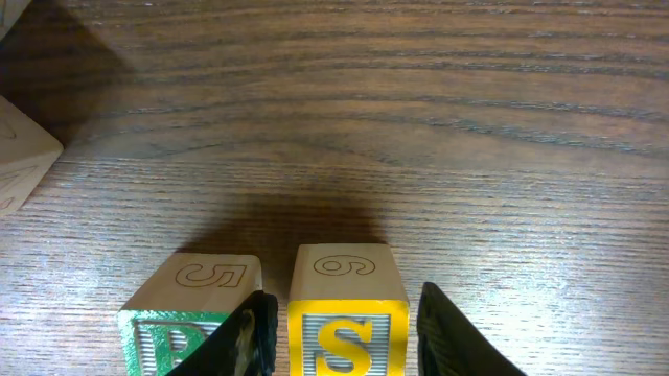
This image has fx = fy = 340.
how much to nudge the hand left or right for the cube seen at 201,285
(in m)
left 0.036 m
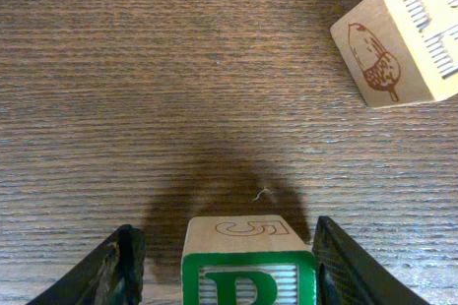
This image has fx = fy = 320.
how much to nudge the hand left or right for the yellow-faced cube seen at 434,33
(in m)
right 0.051 m
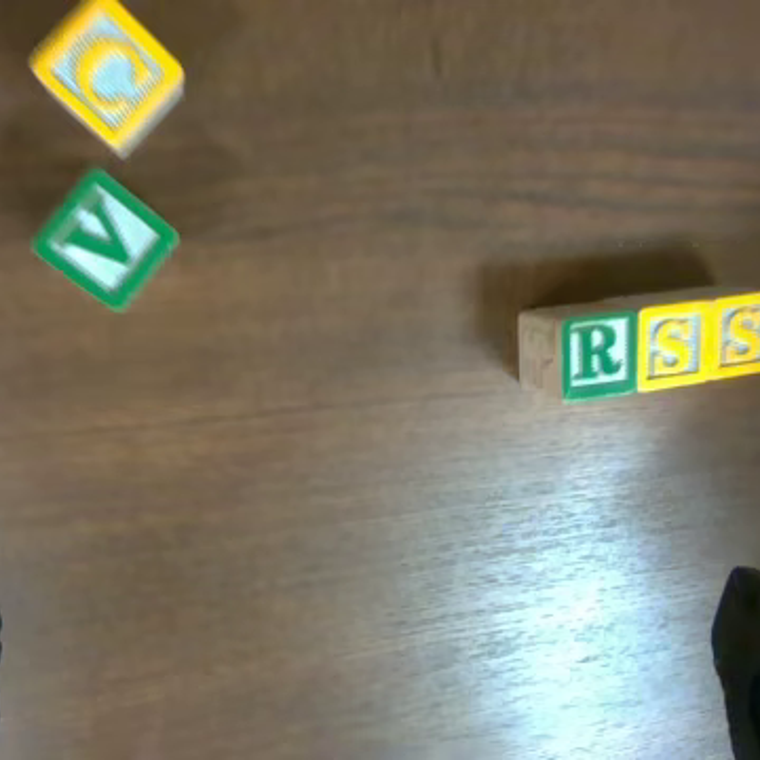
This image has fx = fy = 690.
how much to nudge the hand left or right for the yellow-faced cube seen at 678,324
(in m)
right 0.125 m
